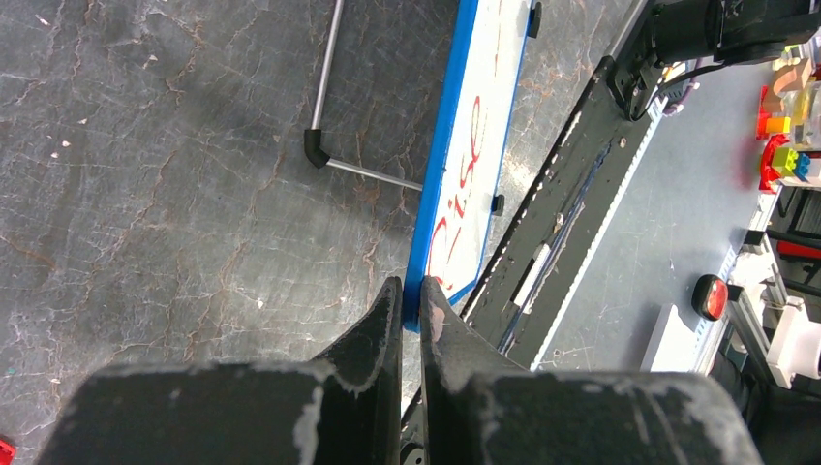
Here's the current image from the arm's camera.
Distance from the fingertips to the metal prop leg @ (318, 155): 15.7 cm.
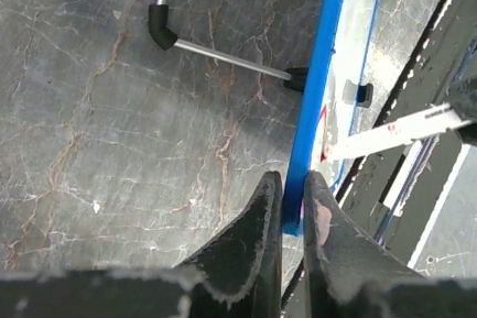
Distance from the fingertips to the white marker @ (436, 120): 5.8 cm.
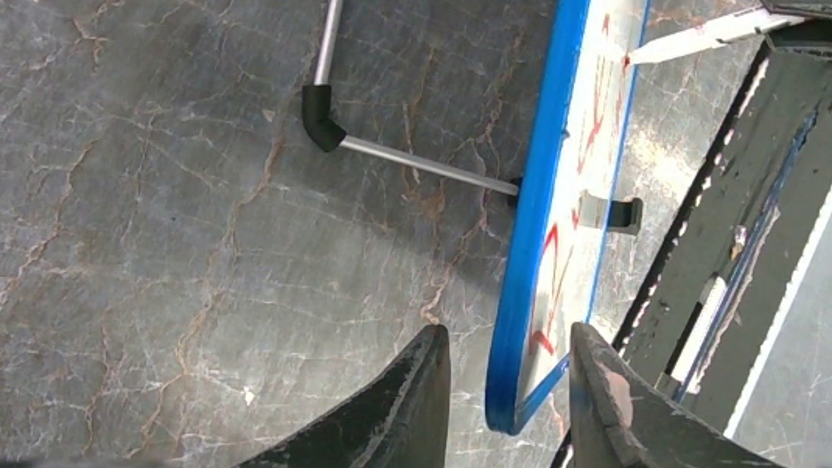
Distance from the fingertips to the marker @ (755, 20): 15.1 cm.
